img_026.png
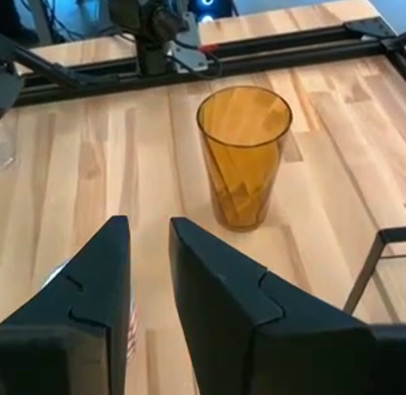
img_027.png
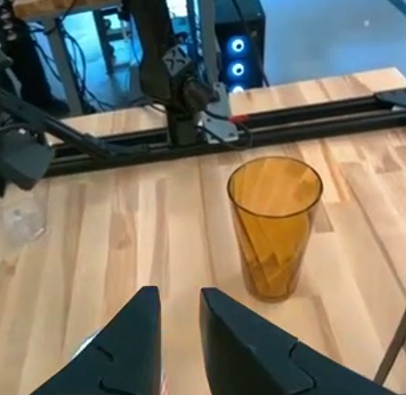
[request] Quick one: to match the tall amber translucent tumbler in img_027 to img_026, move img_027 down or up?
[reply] up
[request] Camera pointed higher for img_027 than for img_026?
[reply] yes
